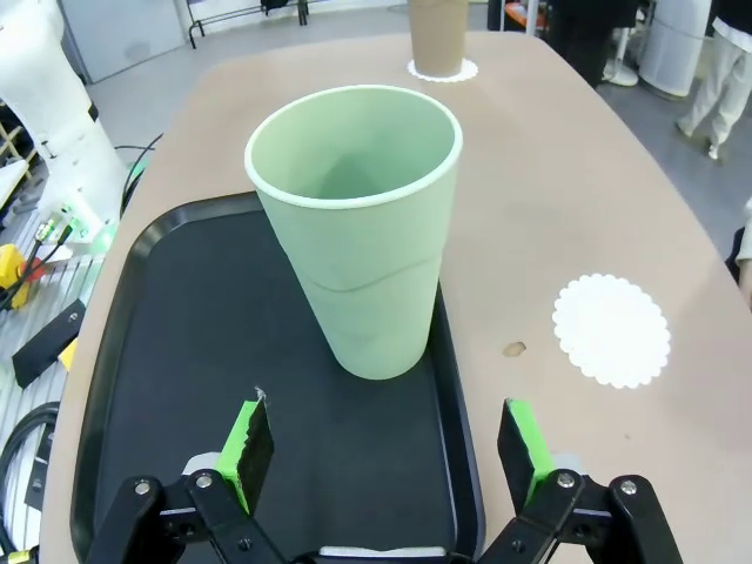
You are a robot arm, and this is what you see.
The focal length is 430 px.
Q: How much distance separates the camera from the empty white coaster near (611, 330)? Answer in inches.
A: I'd say 11.0 in.
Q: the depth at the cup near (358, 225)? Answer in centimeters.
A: That's 14.1 cm.
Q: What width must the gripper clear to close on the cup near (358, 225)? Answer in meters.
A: I'd estimate 0.074 m.
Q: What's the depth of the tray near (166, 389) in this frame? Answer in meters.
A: Somewhere near 0.272 m.
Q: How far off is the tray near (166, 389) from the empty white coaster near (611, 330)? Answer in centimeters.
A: 32.5 cm
